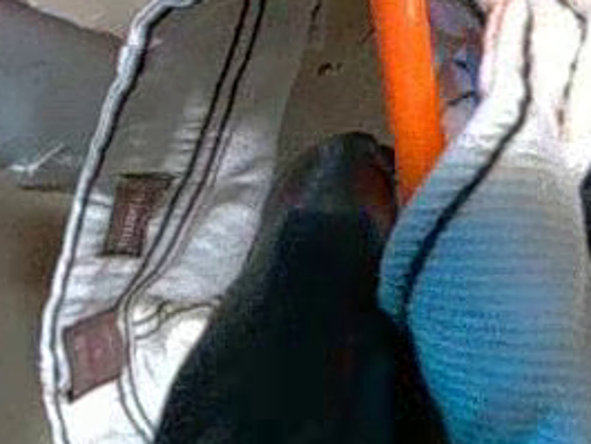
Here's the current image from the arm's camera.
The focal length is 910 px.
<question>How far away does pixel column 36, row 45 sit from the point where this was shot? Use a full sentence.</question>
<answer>The depth of pixel column 36, row 45 is 40.8 centimetres.</answer>
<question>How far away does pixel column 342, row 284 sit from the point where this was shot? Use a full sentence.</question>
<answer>The depth of pixel column 342, row 284 is 6.6 centimetres.</answer>
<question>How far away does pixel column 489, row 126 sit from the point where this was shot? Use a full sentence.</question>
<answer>The depth of pixel column 489, row 126 is 6.6 centimetres.</answer>
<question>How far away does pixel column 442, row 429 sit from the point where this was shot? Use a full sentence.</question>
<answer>The depth of pixel column 442, row 429 is 6.4 centimetres.</answer>
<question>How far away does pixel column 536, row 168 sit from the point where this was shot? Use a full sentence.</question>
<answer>The depth of pixel column 536, row 168 is 6.3 centimetres.</answer>
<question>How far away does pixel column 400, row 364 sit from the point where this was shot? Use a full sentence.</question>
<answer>The depth of pixel column 400, row 364 is 6.6 centimetres.</answer>
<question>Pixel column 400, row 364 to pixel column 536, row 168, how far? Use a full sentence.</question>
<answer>The estimated distance from pixel column 536, row 168 to pixel column 400, row 364 is 1.7 centimetres.</answer>
